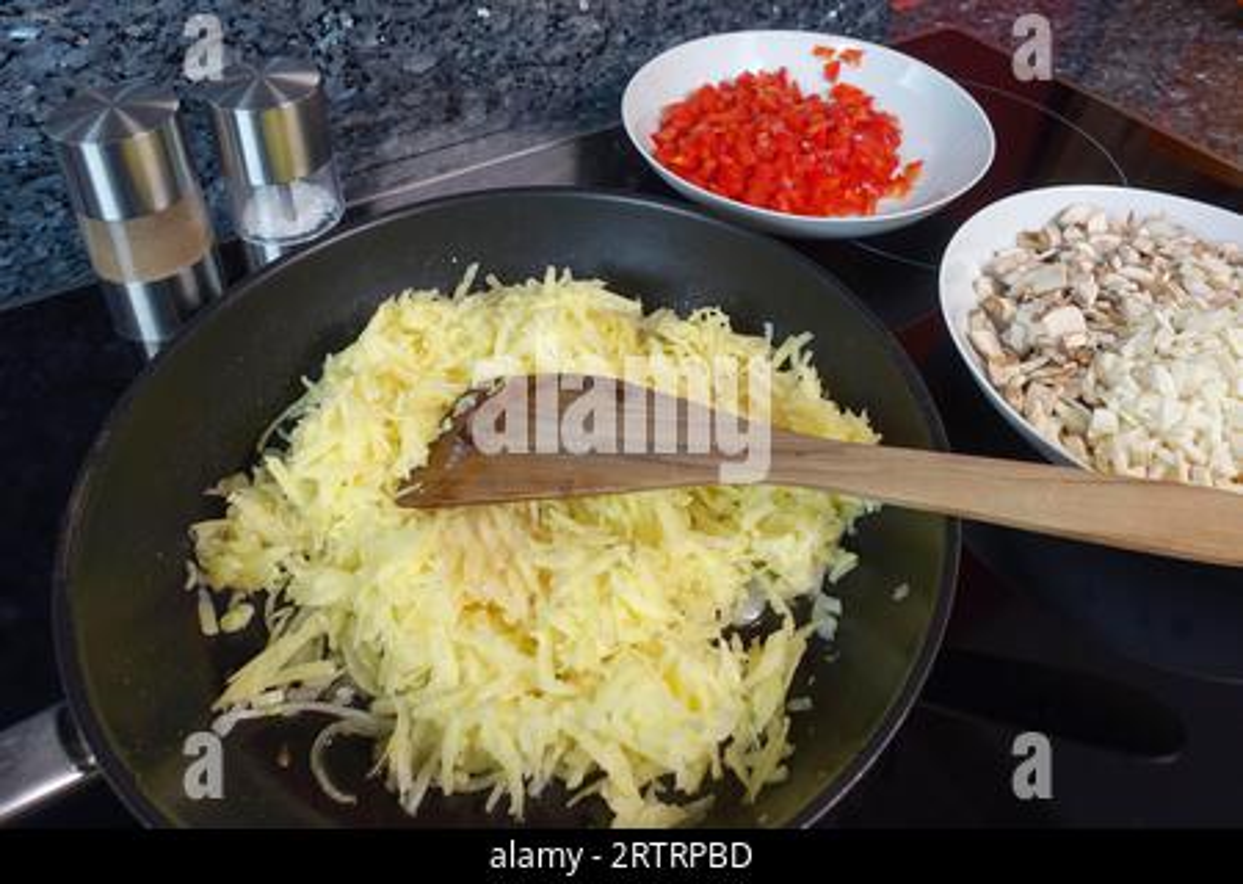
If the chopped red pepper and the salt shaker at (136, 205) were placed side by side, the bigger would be the chopped red pepper.
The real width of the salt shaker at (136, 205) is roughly 1.8 inches.
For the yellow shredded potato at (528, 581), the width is 8.6 inches.
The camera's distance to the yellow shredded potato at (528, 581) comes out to 19.9 inches.
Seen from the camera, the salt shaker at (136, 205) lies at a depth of 21.8 inches.
